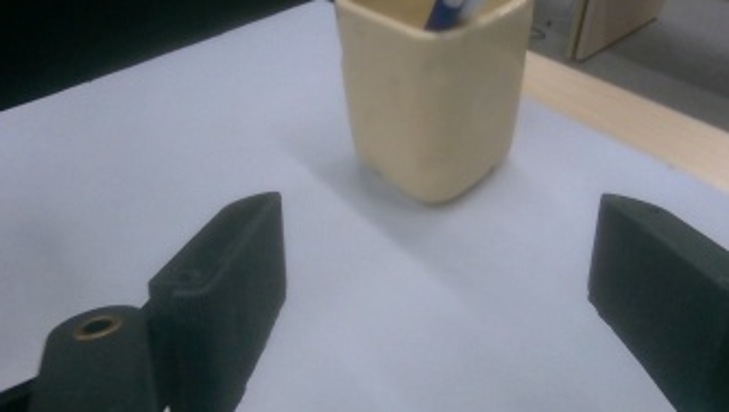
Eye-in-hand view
Prompt: How far is pixel (7, 280) away from the beige cup at (435, 81) in cm? Leave out the unit.
Response: 25.6

Prompt: How far is pixel (343, 365) away from pixel (387, 195) in cm? Leave out the unit.
Response: 11.2

Prompt: How far is pixel (343, 68) away from pixel (147, 275) in cm? Leave out the unit.
Response: 15.6

Prompt: How far is pixel (437, 306) away from pixel (542, 293) in cm? Leave out the unit.
Response: 5.4

Prompt: Depth of pixel (343, 68) from the viewer in cm? Leave out the unit.
Response: 26.2

